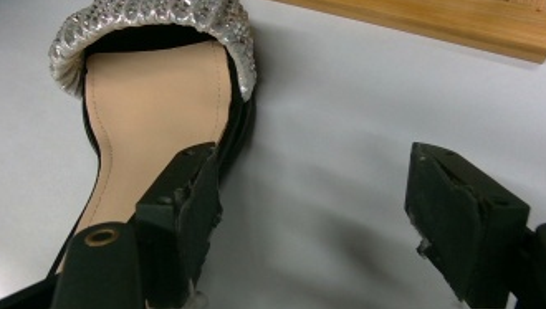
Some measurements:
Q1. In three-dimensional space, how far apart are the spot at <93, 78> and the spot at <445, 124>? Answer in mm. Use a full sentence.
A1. The Euclidean distance from the spot at <93, 78> to the spot at <445, 124> measures 165 millimetres.

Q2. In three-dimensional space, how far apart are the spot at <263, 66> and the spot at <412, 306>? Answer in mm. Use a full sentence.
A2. The Euclidean distance from the spot at <263, 66> to the spot at <412, 306> measures 122 millimetres.

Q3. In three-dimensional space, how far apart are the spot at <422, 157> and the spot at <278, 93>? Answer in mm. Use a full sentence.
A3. The Euclidean distance from the spot at <422, 157> to the spot at <278, 93> measures 91 millimetres.

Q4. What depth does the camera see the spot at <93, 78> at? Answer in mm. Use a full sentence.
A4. The estimated depth of the spot at <93, 78> from the camera is 179 millimetres.

